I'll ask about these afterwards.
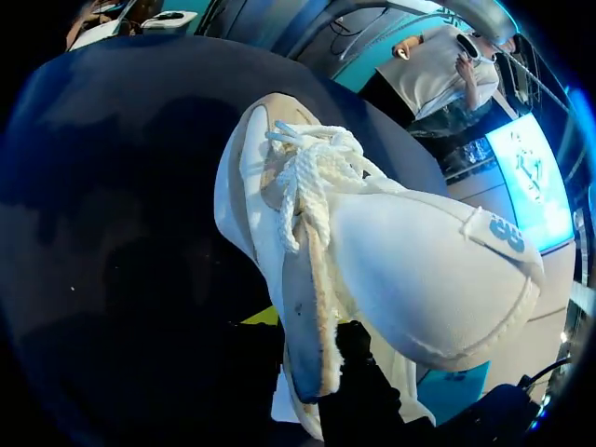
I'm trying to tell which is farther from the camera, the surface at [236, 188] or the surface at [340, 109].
The surface at [340, 109]
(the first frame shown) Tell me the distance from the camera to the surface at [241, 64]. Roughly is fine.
8 inches
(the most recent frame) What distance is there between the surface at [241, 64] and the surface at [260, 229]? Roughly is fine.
11 inches
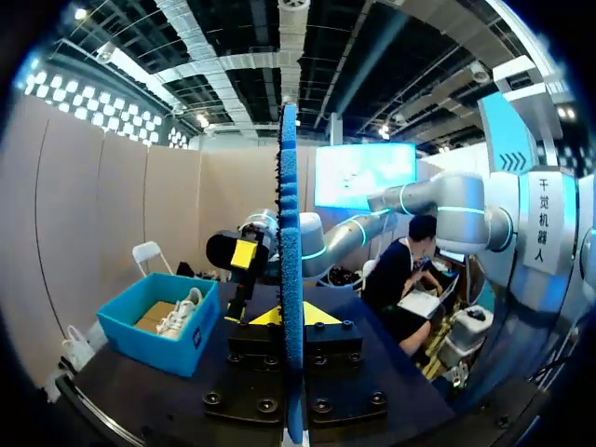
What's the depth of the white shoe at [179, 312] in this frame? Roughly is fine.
19 inches
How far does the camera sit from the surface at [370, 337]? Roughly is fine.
23 inches
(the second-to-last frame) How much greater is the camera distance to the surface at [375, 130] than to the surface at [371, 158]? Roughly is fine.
2 inches
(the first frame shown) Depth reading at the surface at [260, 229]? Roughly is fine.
4 inches
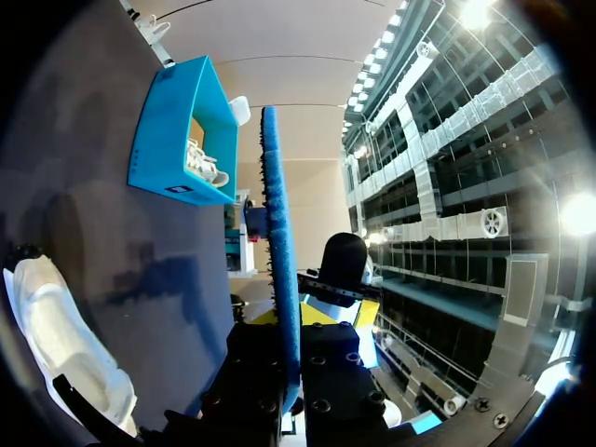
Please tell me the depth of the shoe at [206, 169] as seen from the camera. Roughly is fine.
18 inches
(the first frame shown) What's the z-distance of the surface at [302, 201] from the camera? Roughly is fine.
3 inches
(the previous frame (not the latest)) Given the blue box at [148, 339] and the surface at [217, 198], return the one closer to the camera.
The blue box at [148, 339]
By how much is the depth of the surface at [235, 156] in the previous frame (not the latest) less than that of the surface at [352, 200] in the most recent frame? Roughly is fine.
226 inches
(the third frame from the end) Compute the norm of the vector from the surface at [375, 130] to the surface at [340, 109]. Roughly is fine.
4 inches
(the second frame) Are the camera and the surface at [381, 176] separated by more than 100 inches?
No
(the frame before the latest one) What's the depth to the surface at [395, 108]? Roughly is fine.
221 inches
